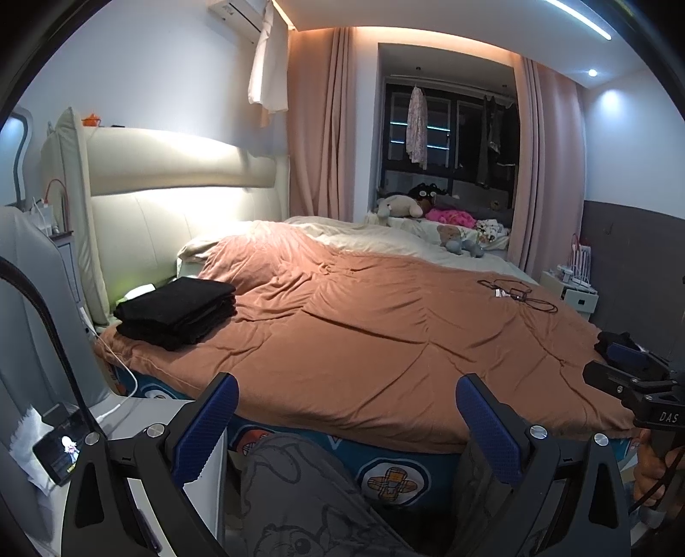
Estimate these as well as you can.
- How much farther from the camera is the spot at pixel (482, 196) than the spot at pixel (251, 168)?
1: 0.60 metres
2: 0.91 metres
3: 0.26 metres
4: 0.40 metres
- 2
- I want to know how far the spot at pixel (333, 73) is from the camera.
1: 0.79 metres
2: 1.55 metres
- 2
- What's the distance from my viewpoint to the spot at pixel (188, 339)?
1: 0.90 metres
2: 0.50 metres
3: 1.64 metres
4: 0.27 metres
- 2
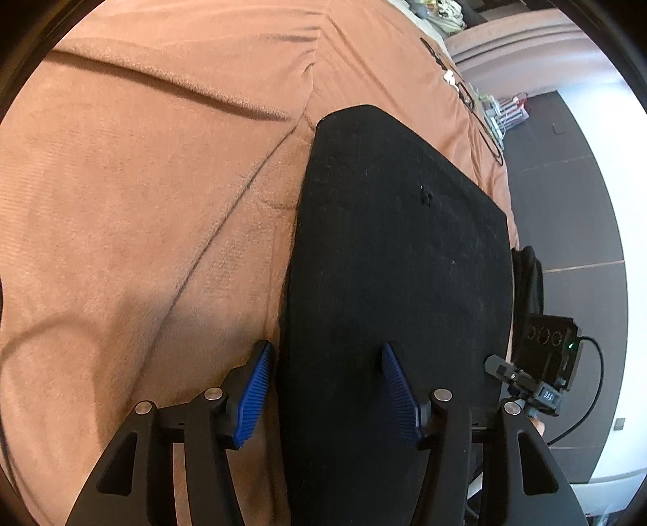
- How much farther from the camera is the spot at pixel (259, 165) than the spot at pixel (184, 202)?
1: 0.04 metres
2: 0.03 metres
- 2
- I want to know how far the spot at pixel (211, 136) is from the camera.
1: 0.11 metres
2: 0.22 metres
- 1
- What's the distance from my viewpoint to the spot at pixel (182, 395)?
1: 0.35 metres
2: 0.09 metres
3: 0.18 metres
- 2
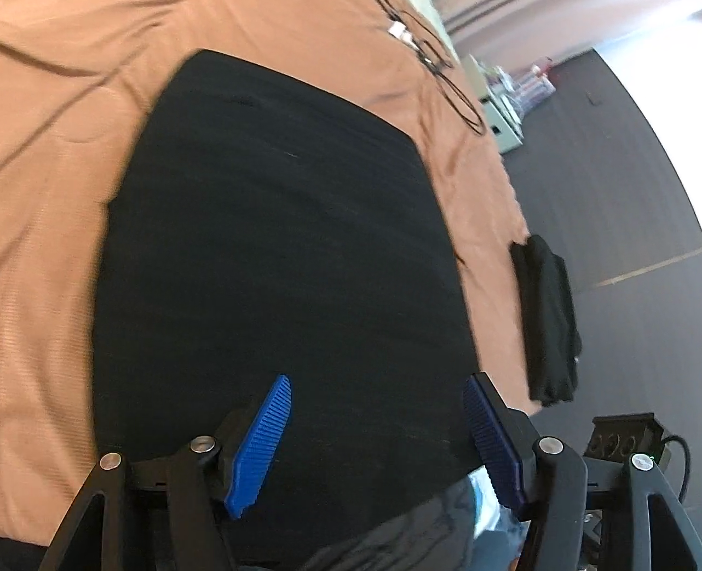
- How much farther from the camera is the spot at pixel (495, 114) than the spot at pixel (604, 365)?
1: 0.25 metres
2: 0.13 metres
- 1
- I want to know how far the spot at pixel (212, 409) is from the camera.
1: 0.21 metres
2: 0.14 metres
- 2
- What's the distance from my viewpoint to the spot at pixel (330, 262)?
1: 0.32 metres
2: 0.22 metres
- 2
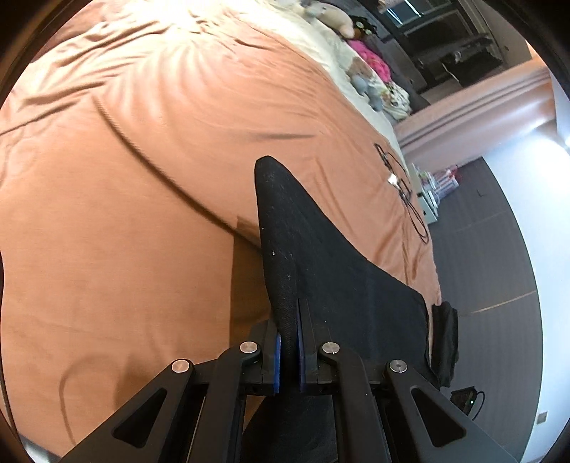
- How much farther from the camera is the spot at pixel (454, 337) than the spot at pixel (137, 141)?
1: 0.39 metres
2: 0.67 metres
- 1
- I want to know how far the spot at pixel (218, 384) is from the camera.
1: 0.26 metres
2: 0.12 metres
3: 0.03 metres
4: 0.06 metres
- 4
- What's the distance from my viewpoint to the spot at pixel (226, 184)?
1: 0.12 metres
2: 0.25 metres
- 2
